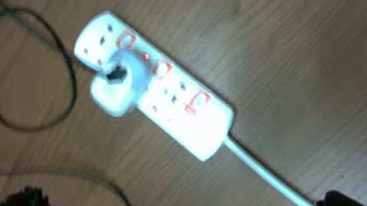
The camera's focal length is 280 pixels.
Looking through the camera, the surface at (125, 37) is about 31.9 cm away.
Seen from the camera, the socket strip at (172, 102) lies at a depth of 31.1 cm.
In the comparison between the surface at (151, 72) and the surface at (62, 39), the closer to the camera is the surface at (151, 72).
